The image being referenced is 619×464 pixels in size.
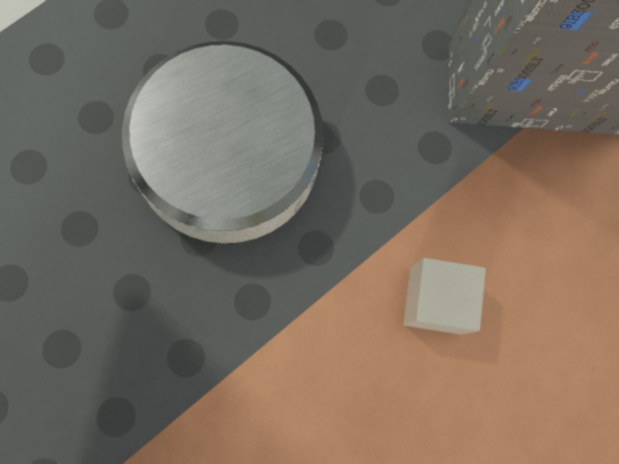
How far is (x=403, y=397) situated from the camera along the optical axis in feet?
0.966

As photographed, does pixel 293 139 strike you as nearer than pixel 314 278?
Yes

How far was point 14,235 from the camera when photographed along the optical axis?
299 millimetres

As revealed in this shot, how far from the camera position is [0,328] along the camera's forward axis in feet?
0.951

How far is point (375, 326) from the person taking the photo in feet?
0.985

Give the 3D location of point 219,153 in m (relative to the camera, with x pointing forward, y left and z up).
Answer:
(0.276, 0.038, 0.033)

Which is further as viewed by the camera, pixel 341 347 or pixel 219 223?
pixel 341 347

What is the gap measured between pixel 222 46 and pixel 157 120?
0.141 ft

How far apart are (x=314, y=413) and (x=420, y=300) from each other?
0.068 m

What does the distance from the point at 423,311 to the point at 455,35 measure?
0.449 ft

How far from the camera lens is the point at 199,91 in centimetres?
28.1

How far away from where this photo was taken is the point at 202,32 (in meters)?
0.325

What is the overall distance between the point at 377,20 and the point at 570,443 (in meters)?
0.218

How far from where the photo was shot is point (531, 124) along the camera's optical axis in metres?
0.319

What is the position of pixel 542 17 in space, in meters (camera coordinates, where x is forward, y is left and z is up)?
(0.227, -0.079, 0.073)

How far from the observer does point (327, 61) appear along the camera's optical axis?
0.326 meters

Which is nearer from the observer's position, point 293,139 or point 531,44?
point 531,44
